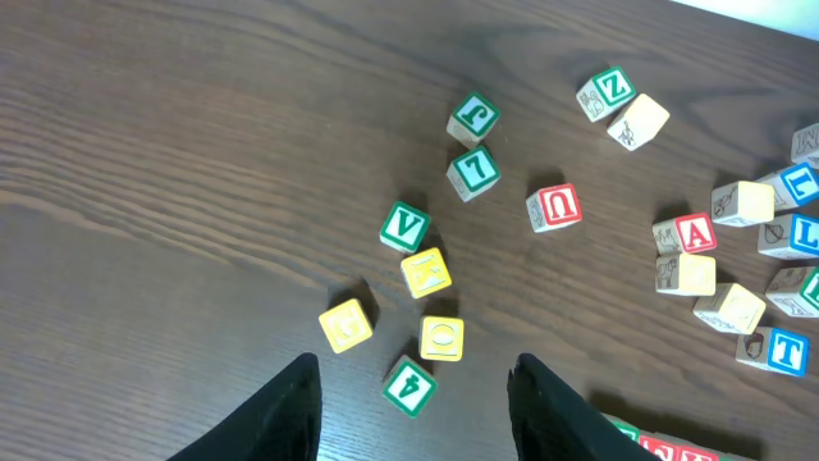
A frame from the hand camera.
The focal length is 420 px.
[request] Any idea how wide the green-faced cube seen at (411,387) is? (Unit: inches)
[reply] 1.3
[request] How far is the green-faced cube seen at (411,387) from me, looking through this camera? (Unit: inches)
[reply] 11.6
